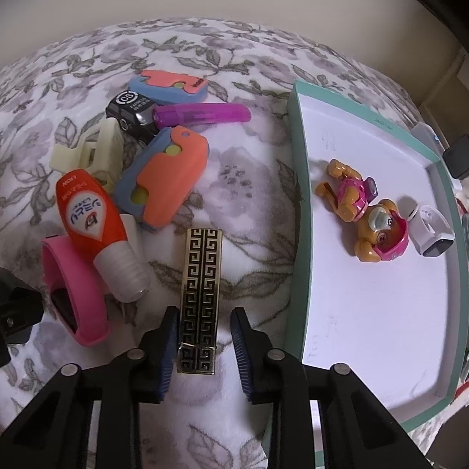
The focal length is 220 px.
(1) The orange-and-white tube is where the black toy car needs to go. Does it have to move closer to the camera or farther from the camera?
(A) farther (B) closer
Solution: B
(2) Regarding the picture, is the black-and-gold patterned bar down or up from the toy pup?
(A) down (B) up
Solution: A
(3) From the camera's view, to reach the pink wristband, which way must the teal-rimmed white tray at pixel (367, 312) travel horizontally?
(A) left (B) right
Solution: A
